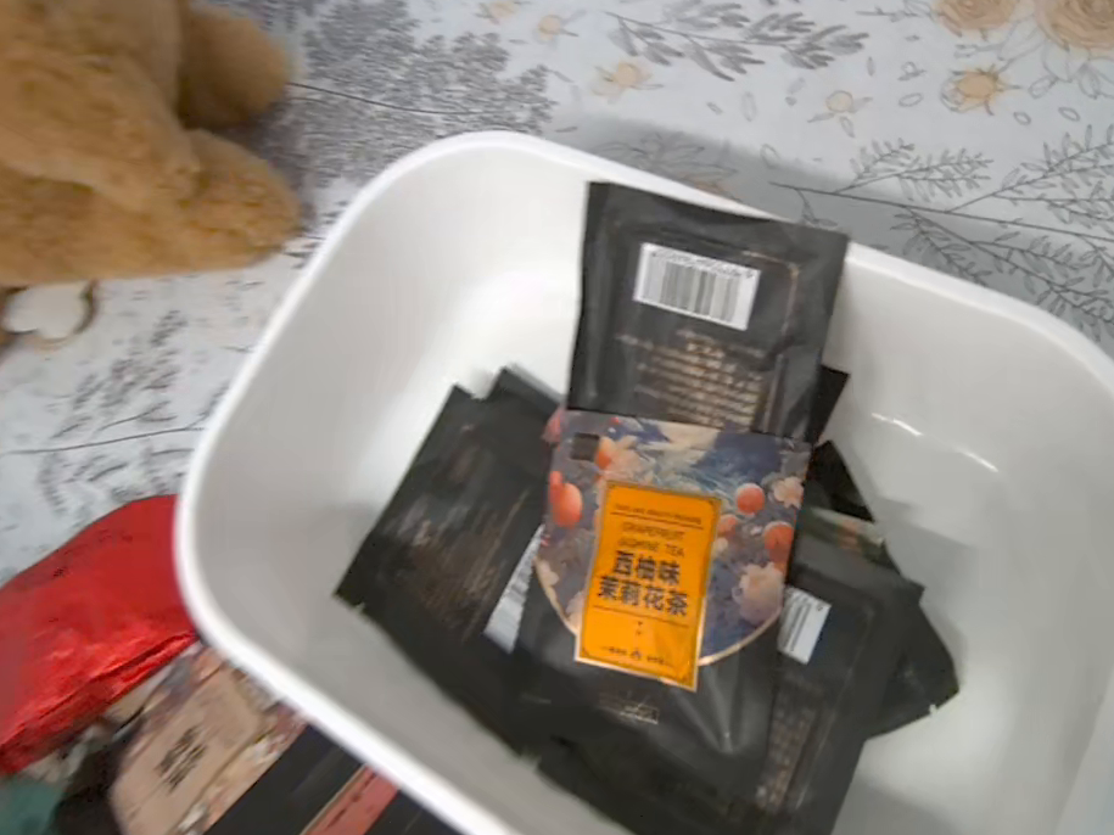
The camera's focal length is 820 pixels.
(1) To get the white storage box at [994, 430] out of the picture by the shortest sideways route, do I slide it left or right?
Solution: right
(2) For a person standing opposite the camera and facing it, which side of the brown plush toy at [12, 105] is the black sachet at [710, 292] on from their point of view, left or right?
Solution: left
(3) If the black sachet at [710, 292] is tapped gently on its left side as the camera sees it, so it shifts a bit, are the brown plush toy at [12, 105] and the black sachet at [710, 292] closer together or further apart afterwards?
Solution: further apart
